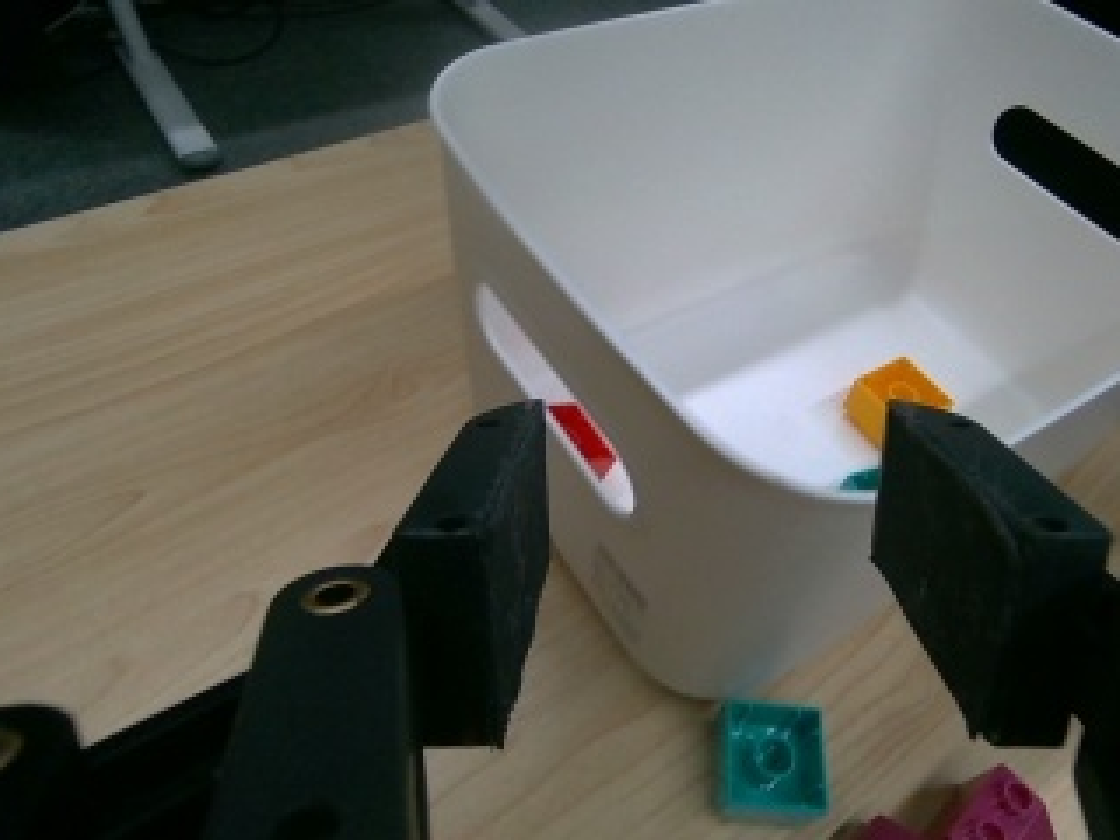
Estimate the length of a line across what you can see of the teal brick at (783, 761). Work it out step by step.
True size ≈ 3.4 cm
Endpoints: (715, 761), (824, 761)
Size in pixels = 824 - 715 = 109 px
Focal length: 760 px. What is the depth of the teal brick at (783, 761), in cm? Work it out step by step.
Distance = focal length · true size / size in pixels = 760 · 3.4 / 109 = 23.7 cm
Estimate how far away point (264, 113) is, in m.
1.503
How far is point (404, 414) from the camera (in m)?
0.320
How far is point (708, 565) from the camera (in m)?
0.177
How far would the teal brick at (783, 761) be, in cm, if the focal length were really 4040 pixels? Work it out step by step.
Distance = focal length · true size / size in pixels = 4040 · 3.4 / 109 = 126.0 cm
